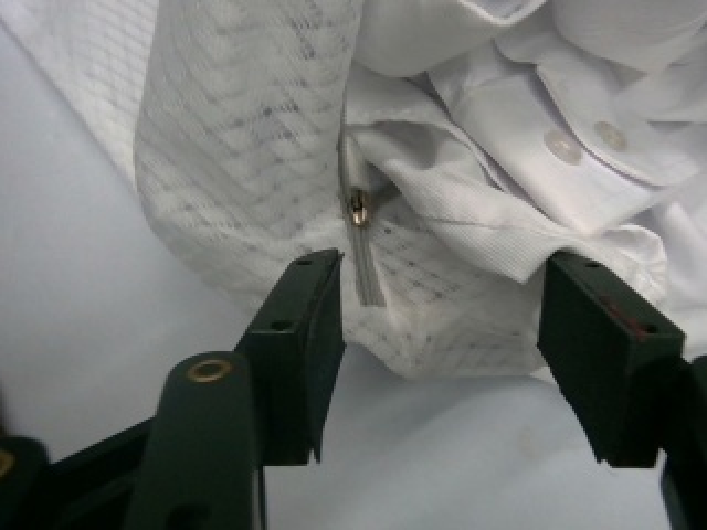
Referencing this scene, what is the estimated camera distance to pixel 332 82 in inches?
3.82

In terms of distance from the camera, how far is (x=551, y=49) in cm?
15.2

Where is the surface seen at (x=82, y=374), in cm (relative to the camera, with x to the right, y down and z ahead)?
(-8.7, 3.5, 16.2)

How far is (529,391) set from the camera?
0.152 m

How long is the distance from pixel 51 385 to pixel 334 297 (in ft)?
0.392

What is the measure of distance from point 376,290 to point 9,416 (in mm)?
127

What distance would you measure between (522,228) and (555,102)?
0.246 ft

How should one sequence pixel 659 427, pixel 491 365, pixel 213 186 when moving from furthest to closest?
1. pixel 491 365
2. pixel 213 186
3. pixel 659 427

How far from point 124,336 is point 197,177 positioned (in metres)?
0.085

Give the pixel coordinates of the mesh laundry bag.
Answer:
(250, 155)

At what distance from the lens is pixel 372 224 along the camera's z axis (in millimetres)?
122

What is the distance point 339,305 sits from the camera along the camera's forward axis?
0.098 meters

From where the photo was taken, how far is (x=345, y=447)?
15.1 centimetres

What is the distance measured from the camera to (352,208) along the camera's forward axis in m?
0.121

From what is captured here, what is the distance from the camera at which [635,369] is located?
66mm

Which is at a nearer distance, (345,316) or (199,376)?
(199,376)

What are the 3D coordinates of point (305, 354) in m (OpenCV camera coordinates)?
(-0.007, 0.013, 0.073)

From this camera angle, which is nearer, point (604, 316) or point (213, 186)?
point (604, 316)
